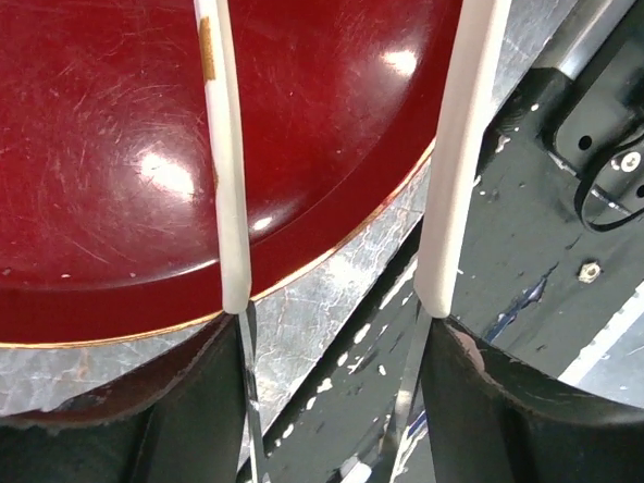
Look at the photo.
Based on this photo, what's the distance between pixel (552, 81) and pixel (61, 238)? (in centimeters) 19.8 centimeters.
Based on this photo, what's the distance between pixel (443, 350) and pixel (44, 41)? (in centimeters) 15.4 centimeters.
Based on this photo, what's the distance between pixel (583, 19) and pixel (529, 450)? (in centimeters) 17.7 centimeters.
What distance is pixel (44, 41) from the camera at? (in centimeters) 15.3 centimeters.
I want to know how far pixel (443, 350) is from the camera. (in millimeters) 108 millimeters.
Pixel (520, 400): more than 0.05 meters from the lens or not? Yes.
